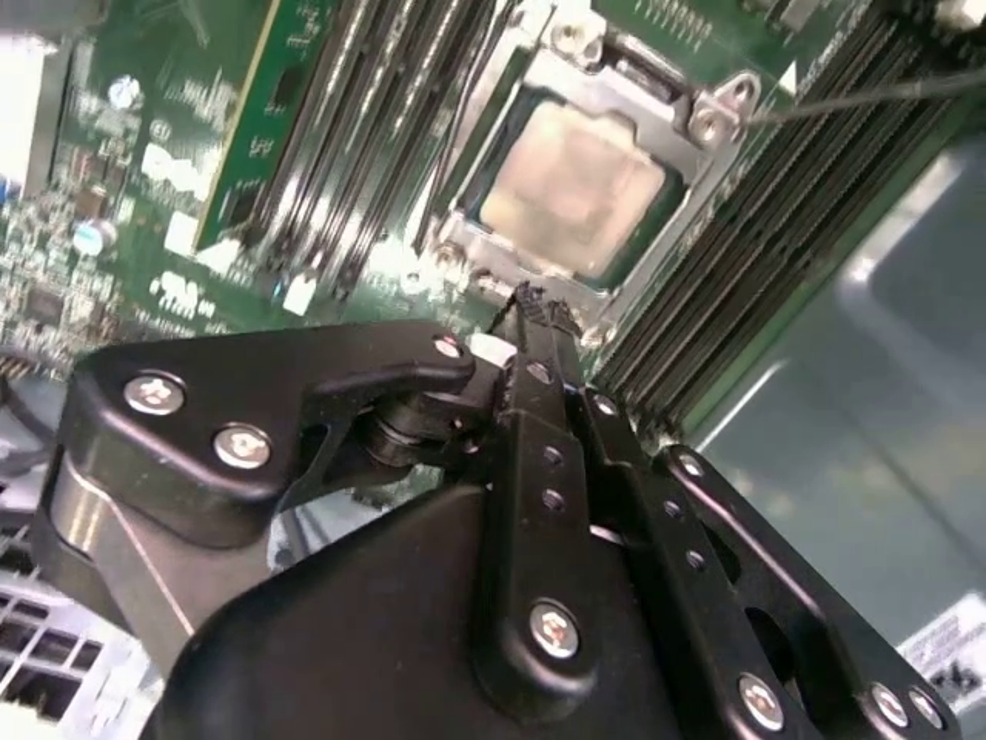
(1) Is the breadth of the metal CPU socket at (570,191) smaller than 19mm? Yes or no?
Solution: no
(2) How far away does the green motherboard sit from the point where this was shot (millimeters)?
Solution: Roughly 168mm.
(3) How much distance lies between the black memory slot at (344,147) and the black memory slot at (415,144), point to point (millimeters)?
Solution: The distance is about 20mm.
